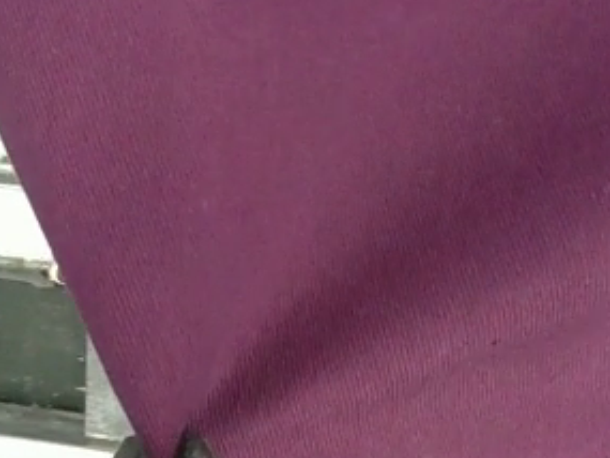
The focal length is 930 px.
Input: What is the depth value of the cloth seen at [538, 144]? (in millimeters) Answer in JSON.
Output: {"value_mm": 210}
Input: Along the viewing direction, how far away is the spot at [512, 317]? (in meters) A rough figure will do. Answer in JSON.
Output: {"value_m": 0.21}
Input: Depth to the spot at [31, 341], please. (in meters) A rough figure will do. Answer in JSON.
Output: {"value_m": 0.28}
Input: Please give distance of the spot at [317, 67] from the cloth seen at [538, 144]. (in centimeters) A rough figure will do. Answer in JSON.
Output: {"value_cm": 5}
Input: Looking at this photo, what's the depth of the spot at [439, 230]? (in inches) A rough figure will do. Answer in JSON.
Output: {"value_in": 8}
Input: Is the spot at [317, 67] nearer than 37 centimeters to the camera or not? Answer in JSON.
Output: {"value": true}
